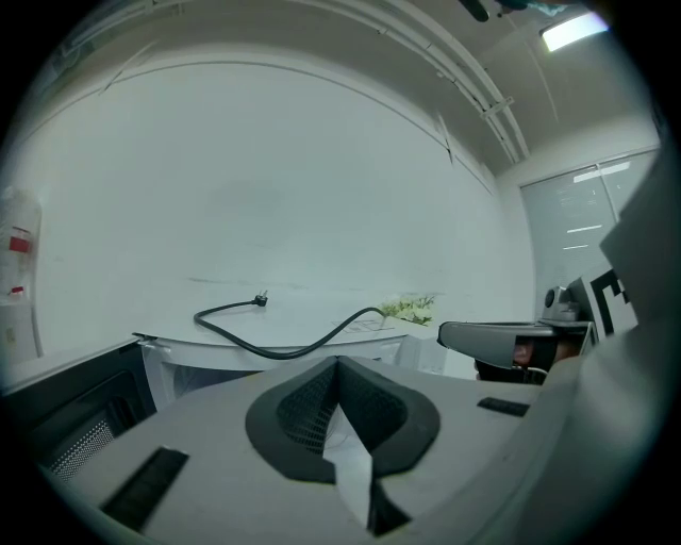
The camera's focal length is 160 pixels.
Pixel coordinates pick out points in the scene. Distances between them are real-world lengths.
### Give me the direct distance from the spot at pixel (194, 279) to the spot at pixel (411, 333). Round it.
0.57 metres

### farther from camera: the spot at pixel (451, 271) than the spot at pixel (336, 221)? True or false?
True

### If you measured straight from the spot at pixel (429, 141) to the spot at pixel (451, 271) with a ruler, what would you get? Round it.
0.99 metres

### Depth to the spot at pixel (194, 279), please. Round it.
0.38 metres

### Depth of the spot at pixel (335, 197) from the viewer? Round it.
0.57 metres

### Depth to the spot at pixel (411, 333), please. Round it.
0.25 metres

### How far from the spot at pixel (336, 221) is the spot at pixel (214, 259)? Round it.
0.42 metres

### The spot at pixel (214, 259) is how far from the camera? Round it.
0.40 metres

